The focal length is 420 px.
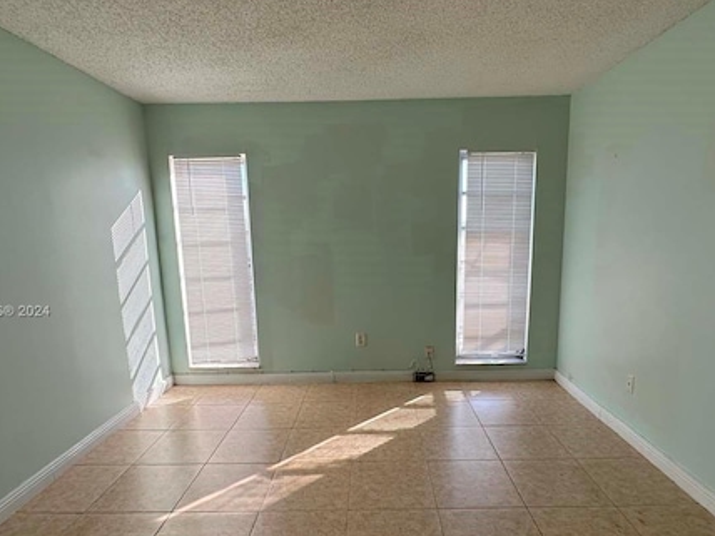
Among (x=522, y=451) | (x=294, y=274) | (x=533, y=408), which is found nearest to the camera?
(x=522, y=451)

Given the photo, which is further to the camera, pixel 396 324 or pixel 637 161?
pixel 396 324

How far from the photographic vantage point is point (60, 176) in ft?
8.71

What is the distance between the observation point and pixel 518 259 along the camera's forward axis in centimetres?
373

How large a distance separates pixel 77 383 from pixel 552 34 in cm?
345

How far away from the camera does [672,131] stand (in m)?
2.29

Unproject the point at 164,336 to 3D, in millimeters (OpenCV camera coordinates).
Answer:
(-1726, 641, 3807)

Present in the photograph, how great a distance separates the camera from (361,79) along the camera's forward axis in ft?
10.3

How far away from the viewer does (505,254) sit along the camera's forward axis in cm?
373

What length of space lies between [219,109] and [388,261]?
1875 millimetres

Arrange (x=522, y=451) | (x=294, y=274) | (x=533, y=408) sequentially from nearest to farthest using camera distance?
(x=522, y=451) < (x=533, y=408) < (x=294, y=274)

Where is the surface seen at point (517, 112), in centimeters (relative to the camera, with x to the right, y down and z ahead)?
(133, -125, 361)

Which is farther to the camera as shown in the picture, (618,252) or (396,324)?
(396,324)

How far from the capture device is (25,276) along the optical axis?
2294 millimetres

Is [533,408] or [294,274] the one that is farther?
[294,274]

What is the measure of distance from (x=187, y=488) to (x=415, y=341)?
2.21 meters

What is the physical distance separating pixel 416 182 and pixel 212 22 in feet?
6.35

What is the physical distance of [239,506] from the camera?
204cm

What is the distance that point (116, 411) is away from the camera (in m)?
2.99

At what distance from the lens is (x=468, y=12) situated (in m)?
2.18

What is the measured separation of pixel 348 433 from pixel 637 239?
223cm

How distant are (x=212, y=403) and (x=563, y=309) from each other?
10.2 ft

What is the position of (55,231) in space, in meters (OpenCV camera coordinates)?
(-1.75, -0.19, 2.55)
